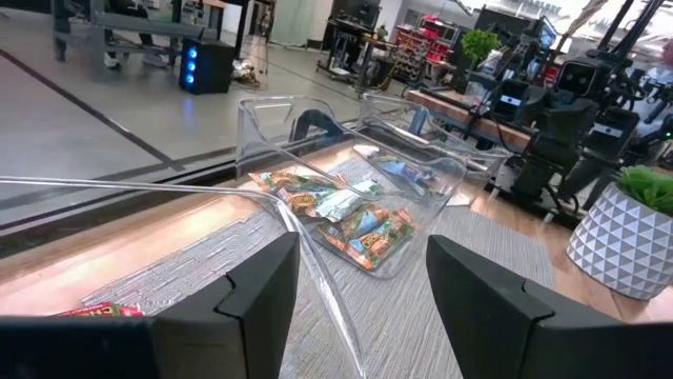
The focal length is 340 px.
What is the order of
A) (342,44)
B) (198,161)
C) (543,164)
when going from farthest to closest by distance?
(342,44) > (198,161) > (543,164)

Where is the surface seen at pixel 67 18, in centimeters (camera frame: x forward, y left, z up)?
(325.8, 262.3, 168.5)

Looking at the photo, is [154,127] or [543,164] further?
[154,127]

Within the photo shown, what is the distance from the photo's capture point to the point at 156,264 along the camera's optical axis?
0.919 feet

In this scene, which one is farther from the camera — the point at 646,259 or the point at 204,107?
the point at 204,107

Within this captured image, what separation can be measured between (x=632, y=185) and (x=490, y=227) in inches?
7.99

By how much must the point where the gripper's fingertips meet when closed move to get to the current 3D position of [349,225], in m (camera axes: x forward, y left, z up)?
(0.279, -0.002, -0.018)

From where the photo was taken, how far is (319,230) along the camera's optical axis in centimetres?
37.8

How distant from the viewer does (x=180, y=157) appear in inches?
89.67

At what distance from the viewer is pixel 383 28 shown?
4.929 metres

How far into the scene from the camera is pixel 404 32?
4.726 meters

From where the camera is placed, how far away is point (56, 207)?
286mm

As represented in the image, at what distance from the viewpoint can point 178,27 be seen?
3407 millimetres

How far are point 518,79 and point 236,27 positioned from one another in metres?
4.530

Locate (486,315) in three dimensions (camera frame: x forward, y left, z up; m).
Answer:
(0.072, -0.031, -0.026)

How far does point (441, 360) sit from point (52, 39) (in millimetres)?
4758

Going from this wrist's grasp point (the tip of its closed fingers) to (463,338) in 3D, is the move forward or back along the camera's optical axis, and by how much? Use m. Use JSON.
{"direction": "back", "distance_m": 0.027}

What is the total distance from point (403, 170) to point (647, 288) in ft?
1.301

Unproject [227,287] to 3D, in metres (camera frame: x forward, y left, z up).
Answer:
(0.070, 0.023, -0.020)

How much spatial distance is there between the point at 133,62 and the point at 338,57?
2.878m

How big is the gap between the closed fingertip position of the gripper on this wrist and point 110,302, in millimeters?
222

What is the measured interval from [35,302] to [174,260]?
0.299 ft

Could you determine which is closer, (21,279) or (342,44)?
(21,279)

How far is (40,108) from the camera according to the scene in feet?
7.405

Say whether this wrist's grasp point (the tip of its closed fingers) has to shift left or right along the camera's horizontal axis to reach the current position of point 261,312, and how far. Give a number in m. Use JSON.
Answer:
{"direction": "left", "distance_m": 0.026}

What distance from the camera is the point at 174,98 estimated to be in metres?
3.178

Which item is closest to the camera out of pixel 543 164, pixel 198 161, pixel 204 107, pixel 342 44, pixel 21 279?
pixel 21 279
